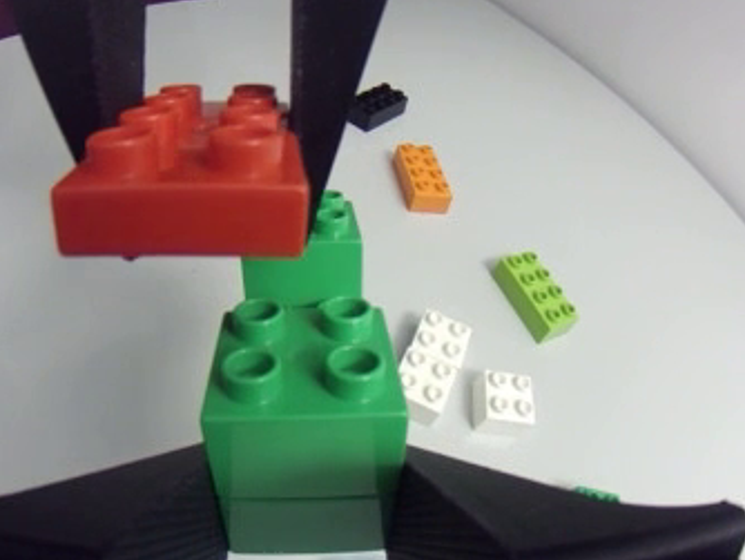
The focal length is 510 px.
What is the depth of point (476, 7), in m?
0.750
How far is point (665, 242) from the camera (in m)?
0.424
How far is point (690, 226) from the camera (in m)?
0.455
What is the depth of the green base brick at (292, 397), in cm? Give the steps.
True span ≈ 3.1 cm
Opposite edges: (205, 399), (402, 396)
Apparent span = sqrt((402 - 205)^2 + (399 - 396)^2) = 197 px
Depth = focal length * true span / apparent span = 510 * 3.1 / 197 = 8.0 cm
